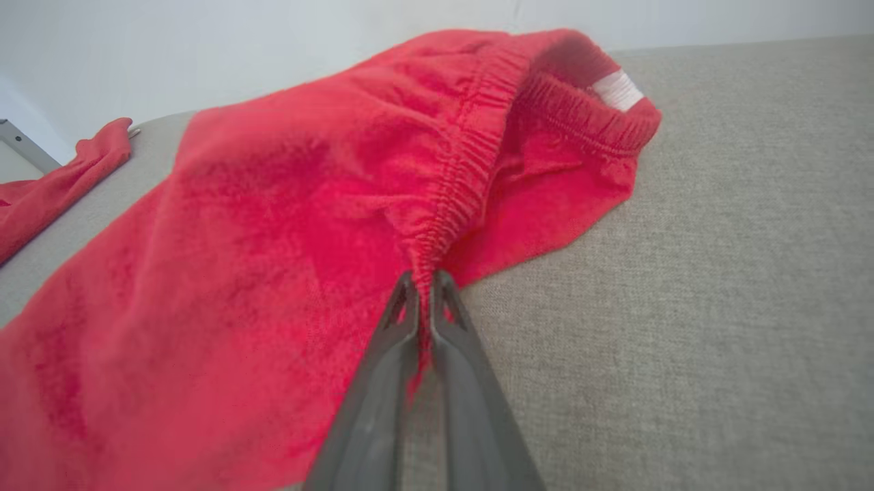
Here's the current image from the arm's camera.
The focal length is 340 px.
depth of the white strip (cm): 13.5
width of the white strip in scene (cm): 1.3
the red garment seen at (444,157) depth (cm): 10.9
